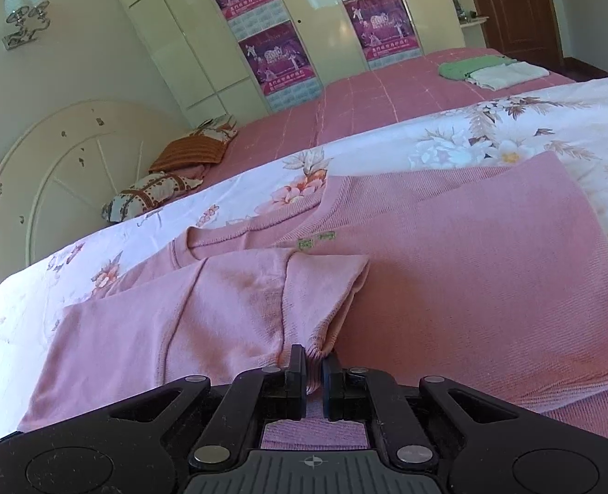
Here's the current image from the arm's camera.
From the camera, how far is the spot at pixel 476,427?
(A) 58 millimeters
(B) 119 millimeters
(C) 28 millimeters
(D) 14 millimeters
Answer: A
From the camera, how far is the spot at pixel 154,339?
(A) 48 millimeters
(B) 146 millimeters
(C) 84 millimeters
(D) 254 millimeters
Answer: D
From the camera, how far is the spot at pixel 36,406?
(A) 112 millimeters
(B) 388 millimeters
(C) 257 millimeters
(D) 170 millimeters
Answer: C
